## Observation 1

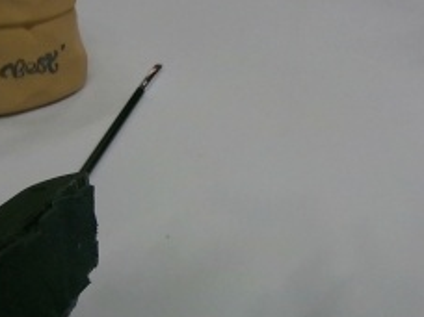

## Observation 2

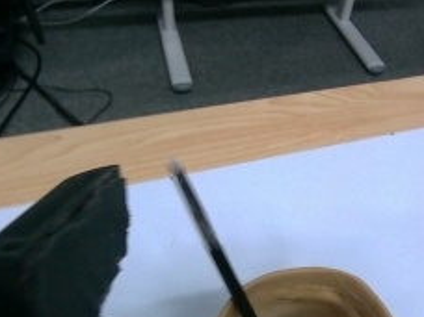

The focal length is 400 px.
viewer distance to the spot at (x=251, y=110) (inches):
15.5
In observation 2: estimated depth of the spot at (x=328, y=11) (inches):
67.5
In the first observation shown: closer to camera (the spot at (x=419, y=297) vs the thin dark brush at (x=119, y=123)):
spot at (x=419, y=297)
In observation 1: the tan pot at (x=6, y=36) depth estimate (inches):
8.8
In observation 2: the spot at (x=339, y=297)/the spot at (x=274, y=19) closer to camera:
spot at (x=339, y=297)
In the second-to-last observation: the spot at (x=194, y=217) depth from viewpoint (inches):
8.7
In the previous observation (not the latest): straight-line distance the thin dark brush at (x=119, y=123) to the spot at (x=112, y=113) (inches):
0.5
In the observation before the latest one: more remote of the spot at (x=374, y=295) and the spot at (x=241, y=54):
spot at (x=241, y=54)
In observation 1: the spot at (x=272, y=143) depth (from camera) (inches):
10.6
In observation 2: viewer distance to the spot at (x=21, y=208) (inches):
11.4
